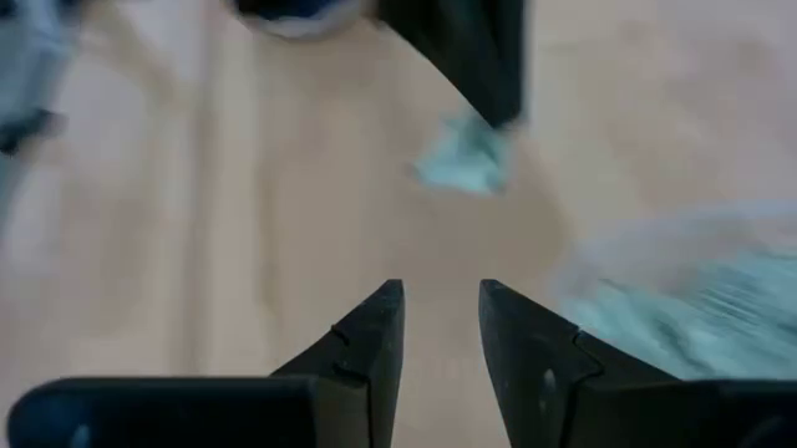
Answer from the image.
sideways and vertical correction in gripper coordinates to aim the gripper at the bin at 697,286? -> right 14.4 cm, then down 4.7 cm
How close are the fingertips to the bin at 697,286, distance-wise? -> 17.5 cm
